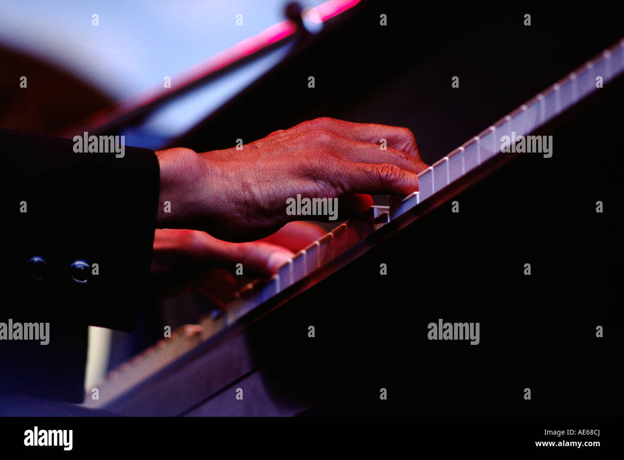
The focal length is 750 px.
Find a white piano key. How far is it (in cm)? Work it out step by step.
Pixel: (585, 81)
Opposite edges: (582, 98), (589, 62)
Size in the image = sqrt((589 - 582)^2 + (98 - 62)^2) = 37 px
Physical size ≈ 2.2 cm
Distance from the camera = focal length * physical size / size in the image = 750 * 2.2 / 37 = 44.6 cm
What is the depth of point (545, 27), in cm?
56.3
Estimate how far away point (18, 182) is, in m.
0.486
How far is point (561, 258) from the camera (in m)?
0.486
